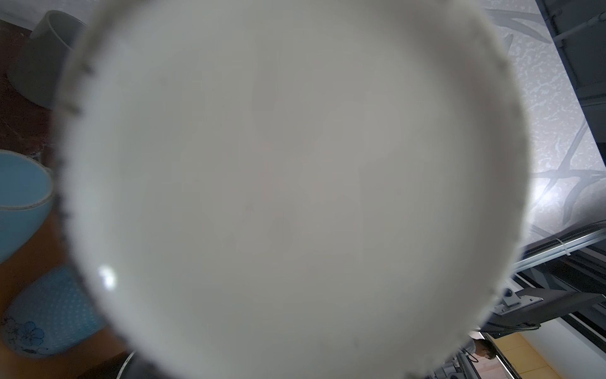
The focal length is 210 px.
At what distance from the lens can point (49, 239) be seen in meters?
0.265

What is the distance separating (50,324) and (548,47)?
1.033 m

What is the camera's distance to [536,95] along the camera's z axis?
568 millimetres

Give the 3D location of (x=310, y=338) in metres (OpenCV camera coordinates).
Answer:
(0.003, 0.044, 0.066)

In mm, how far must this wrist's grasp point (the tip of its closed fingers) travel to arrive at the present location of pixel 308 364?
35

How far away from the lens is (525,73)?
1.848 feet

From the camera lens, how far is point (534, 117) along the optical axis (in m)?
0.579

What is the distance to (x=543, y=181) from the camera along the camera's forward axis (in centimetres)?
60.6

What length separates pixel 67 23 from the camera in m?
0.310

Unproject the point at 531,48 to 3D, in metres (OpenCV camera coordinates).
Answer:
(0.596, -0.338, 0.550)

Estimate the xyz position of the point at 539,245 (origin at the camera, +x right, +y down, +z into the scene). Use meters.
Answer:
(0.698, 0.157, 0.623)

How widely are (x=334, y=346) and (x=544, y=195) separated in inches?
35.31

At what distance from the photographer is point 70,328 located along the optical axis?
0.202 meters

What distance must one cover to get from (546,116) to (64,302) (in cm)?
99.7

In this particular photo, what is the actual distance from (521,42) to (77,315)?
0.975 m

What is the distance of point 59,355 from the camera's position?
0.753 ft

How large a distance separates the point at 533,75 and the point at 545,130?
144 millimetres

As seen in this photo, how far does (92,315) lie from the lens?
0.666 ft
